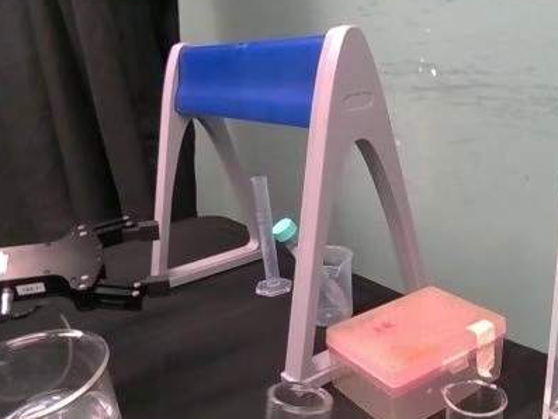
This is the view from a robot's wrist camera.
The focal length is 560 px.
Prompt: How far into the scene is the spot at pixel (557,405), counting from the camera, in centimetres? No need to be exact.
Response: 37 cm

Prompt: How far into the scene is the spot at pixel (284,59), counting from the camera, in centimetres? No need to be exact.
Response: 46 cm

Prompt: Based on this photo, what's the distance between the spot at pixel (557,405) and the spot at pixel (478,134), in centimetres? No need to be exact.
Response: 48 cm

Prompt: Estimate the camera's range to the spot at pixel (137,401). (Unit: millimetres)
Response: 457 mm

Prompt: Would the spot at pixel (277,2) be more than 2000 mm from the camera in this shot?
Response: no

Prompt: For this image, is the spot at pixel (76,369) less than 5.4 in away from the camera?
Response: no

